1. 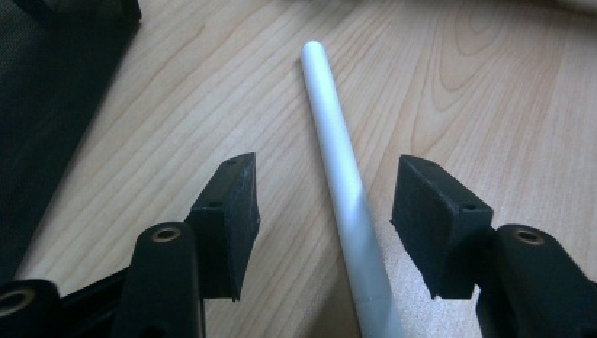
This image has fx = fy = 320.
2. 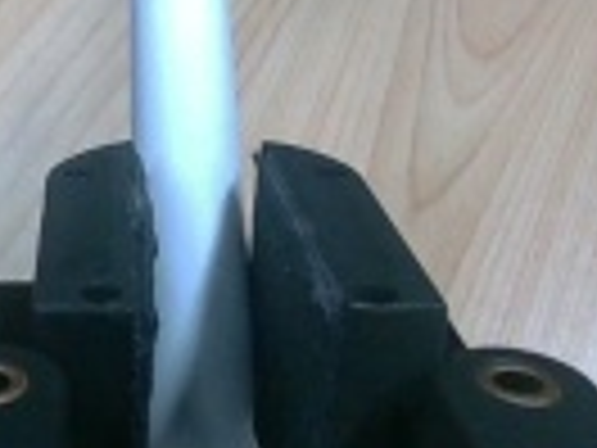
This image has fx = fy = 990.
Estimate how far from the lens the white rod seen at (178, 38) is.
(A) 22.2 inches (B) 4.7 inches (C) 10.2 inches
B
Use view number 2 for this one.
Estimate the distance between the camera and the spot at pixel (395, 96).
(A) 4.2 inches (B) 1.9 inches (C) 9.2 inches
C
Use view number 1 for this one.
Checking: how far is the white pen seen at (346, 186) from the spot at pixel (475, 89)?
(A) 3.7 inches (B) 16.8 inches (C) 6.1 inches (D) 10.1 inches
A
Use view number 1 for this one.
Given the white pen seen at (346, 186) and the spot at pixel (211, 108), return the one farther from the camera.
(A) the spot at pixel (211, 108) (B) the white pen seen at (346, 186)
A
